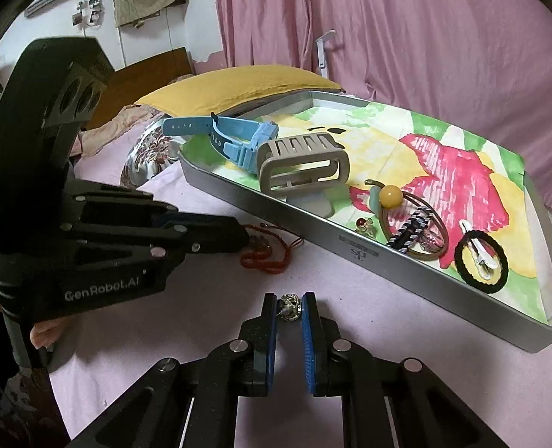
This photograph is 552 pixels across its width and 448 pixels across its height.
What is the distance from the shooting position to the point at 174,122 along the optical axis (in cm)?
19.1

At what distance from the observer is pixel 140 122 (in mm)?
1556

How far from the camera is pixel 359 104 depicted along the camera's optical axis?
293mm

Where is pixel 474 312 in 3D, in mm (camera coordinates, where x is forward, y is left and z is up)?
(90, -112, -48)

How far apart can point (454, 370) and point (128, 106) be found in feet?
8.017

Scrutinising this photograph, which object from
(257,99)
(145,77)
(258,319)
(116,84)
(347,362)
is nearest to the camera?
(347,362)

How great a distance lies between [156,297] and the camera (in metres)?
0.134

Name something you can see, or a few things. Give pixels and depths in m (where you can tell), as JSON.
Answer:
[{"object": "grey tray", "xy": [360, 258], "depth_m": 0.129}, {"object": "white clip", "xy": [480, 260], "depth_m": 0.116}, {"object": "pink bedsheet", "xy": [193, 312], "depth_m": 0.126}, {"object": "small silver charm", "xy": [290, 308], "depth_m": 0.117}, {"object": "yellow-bead hair tie", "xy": [393, 196]}]

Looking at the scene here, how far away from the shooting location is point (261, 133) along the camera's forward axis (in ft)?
0.610

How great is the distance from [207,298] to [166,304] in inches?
1.12

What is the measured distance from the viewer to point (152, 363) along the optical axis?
103 millimetres

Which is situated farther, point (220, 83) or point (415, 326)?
point (220, 83)

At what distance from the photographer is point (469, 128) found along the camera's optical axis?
0.759m

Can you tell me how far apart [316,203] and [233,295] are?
8.7cm

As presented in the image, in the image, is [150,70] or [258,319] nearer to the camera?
[258,319]

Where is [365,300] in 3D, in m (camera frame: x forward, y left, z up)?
(0.121, -0.051, -0.043)

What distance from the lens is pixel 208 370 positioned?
61 mm

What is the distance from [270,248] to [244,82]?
1.858ft
